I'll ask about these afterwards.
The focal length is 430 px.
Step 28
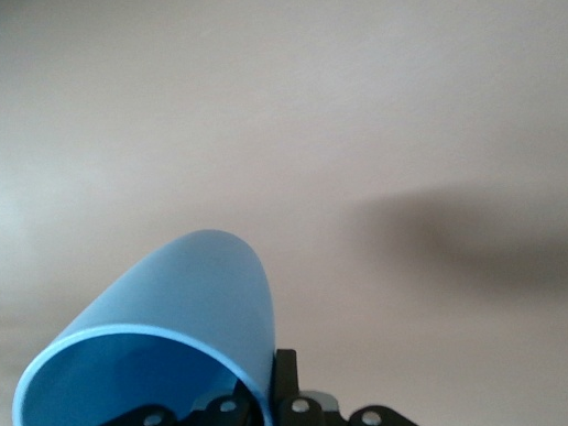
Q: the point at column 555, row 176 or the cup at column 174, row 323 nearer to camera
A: the cup at column 174, row 323
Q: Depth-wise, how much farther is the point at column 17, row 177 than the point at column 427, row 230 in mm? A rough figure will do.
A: 245 millimetres
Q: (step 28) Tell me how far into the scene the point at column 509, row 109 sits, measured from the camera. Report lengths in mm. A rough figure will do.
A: 270 millimetres
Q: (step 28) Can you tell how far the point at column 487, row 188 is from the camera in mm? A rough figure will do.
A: 288 millimetres
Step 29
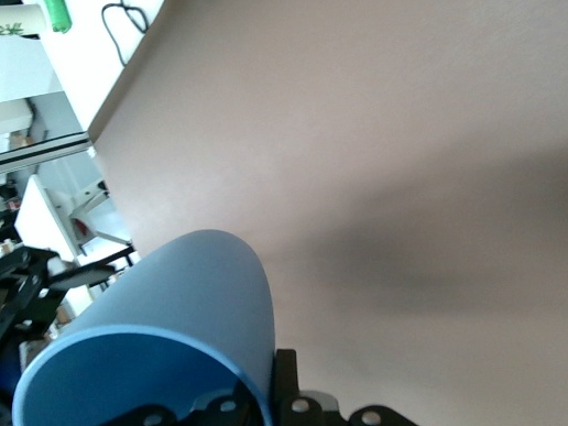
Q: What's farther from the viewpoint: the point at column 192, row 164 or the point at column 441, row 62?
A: the point at column 192, row 164
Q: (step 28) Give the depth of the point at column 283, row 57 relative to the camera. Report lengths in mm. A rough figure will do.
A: 338 millimetres
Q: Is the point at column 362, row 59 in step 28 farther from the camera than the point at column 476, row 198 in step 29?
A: nope
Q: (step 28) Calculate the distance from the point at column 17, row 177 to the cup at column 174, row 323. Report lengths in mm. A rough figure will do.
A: 551 millimetres
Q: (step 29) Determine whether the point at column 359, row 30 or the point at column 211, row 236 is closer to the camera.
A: the point at column 211, row 236
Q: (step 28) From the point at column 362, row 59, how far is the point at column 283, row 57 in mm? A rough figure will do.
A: 66 millimetres
